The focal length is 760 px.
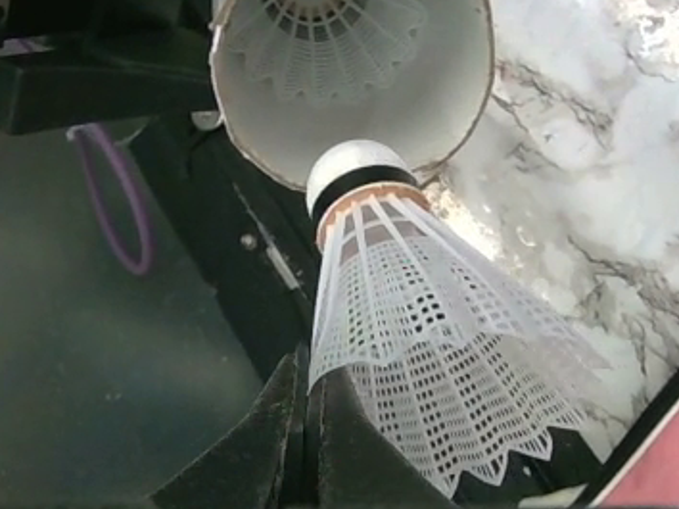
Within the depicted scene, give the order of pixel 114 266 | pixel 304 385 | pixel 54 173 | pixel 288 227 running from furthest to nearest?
1. pixel 54 173
2. pixel 114 266
3. pixel 288 227
4. pixel 304 385

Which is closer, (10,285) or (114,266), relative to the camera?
(114,266)

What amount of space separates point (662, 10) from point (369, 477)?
0.40 m

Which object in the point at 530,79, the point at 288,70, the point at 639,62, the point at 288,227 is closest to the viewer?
the point at 288,70

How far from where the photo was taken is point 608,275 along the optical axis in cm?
41.0

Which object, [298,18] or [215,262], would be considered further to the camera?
[215,262]

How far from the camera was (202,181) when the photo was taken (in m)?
0.55

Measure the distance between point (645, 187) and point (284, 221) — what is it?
0.23 metres

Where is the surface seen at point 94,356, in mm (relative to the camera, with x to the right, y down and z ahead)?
(-194, 81, 598)

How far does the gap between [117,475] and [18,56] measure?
440 mm

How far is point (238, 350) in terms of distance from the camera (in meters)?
0.53

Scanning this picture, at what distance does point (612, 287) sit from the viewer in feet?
1.34

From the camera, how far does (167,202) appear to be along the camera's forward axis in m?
0.57

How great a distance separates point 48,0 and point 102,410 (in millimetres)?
420

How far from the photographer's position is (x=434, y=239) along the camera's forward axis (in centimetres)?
15.2

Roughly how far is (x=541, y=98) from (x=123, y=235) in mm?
332

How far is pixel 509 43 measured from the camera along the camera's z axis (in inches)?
17.55

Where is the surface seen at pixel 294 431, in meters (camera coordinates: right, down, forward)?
(-0.006, 0.024, 0.100)

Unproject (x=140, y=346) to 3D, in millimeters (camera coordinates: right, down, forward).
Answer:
(-151, 70, 574)

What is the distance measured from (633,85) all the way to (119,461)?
0.45 metres

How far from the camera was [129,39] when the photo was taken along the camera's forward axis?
258 mm

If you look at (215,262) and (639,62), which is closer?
(639,62)

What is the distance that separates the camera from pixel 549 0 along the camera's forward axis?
43.4cm
